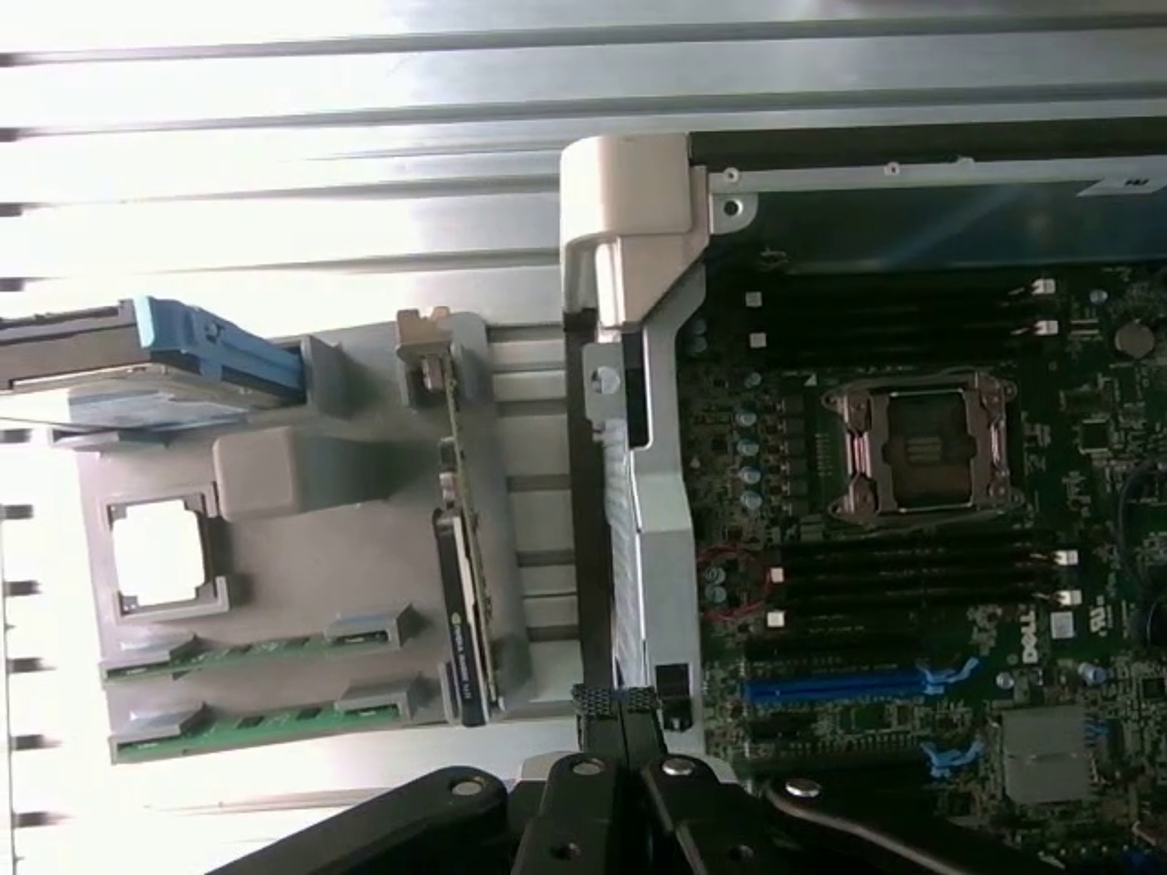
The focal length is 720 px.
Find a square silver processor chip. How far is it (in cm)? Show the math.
Location: (1043, 739)
Endpoints: (1041, 707), (1050, 802)
Apparent span = √((1050 − 1041)² + (802 − 707)²) = 95 px
Physical span ≈ 4.6 cm
Depth = focal length × physical span ÷ apparent span = 720 × 4.6 ÷ 95 = 34.9 cm
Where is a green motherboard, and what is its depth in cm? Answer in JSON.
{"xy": [925, 456], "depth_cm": 36.2}
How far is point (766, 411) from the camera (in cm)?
36.3
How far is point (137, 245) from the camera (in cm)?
37.9
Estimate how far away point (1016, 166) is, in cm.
22.4
